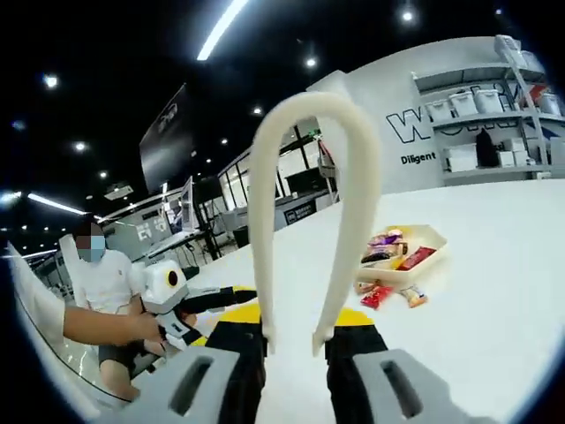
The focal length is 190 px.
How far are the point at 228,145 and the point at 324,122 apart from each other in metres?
2.94

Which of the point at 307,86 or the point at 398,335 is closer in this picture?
the point at 398,335

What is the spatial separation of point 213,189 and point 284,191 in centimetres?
209.3

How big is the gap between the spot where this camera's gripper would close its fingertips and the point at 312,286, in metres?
0.22

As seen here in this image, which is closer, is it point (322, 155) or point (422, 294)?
point (422, 294)

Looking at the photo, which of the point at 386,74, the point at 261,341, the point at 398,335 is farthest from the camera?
the point at 386,74

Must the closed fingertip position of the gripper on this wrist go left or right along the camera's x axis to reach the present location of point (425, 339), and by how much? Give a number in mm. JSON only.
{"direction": "right", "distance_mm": 134}

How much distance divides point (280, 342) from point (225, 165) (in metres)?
5.55

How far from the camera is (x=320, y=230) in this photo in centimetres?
69.6

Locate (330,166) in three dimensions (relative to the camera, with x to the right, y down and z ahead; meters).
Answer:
(0.545, -0.810, 2.591)

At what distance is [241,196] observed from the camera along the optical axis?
5.03 meters

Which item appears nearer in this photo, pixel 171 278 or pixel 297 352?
pixel 297 352

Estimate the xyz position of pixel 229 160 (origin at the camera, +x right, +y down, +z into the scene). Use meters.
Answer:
(-1.845, -1.804, 5.000)

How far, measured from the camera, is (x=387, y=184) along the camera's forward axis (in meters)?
2.42

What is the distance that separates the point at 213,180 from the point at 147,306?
2614mm

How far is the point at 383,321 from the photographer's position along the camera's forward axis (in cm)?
19.3

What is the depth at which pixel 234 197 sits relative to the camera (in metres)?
5.16

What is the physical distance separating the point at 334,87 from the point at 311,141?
1.39 metres

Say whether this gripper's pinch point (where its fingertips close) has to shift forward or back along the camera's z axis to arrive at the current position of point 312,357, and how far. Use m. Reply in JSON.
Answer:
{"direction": "forward", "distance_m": 0.046}

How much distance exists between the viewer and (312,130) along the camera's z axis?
3361mm

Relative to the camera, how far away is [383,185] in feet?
8.08

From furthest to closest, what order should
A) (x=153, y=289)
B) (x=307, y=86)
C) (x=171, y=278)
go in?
(x=307, y=86) → (x=171, y=278) → (x=153, y=289)

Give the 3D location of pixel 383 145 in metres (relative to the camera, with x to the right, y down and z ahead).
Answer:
(1.284, -1.092, 2.261)

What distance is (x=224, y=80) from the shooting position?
2040 mm

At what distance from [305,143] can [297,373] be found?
3.90m

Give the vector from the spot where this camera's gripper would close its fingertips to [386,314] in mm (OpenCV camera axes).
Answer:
(112, 66, 75)

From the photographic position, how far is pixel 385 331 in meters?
0.17
